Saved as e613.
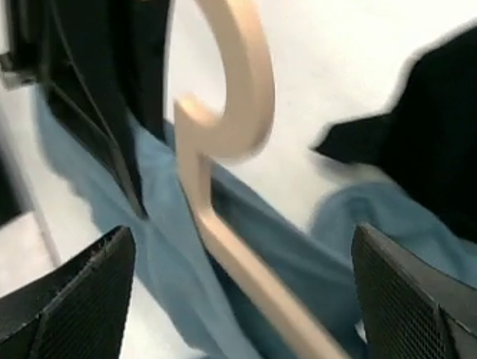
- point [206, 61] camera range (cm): 64.9
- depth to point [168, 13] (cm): 24.2
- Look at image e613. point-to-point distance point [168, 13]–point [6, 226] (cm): 43.8
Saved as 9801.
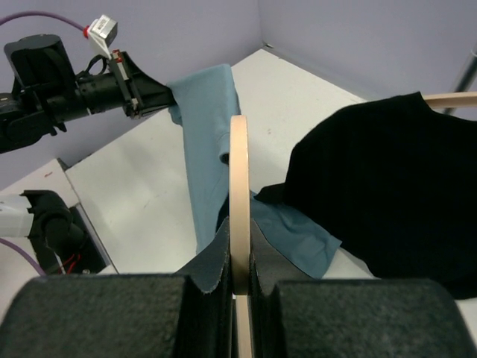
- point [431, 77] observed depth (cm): 61.9
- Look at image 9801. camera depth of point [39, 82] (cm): 39.7
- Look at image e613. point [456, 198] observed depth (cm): 48.2
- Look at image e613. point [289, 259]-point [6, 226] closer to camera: point [289, 259]
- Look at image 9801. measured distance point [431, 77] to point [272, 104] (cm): 36.9
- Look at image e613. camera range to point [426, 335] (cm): 8.8
